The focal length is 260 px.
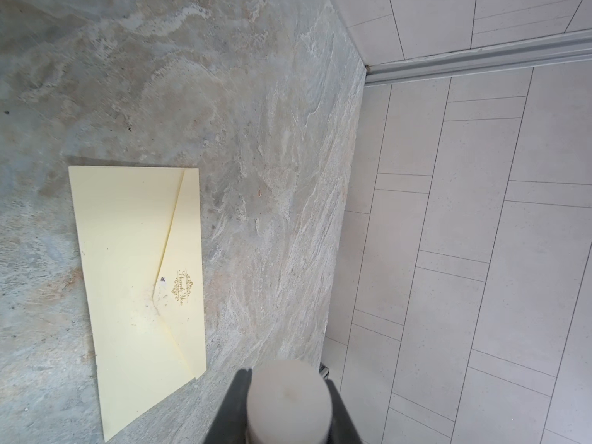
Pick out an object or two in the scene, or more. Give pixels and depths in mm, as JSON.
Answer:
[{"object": "white stick", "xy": [288, 410], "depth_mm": 63}]

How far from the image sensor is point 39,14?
14.8cm

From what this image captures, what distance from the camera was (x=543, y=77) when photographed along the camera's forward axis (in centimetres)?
54.1

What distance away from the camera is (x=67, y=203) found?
6.56 inches

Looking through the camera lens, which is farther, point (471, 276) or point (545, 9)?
point (471, 276)

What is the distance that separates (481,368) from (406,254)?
10.34 inches

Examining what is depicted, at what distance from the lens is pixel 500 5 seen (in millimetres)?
465

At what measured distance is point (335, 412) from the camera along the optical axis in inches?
2.77

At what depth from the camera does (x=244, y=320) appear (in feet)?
1.18

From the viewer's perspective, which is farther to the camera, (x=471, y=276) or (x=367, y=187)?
(x=367, y=187)

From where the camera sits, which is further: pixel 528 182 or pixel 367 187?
pixel 367 187

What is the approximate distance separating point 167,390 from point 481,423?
2.161 ft

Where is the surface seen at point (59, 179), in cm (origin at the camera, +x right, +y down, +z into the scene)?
(-15.8, -2.7, 16.2)

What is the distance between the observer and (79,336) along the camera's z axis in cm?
18.1

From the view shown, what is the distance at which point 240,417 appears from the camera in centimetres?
6.5

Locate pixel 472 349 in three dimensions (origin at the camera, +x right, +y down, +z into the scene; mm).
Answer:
(378, 259, 576)

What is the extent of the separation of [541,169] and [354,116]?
0.37 m

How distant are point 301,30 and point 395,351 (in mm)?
660
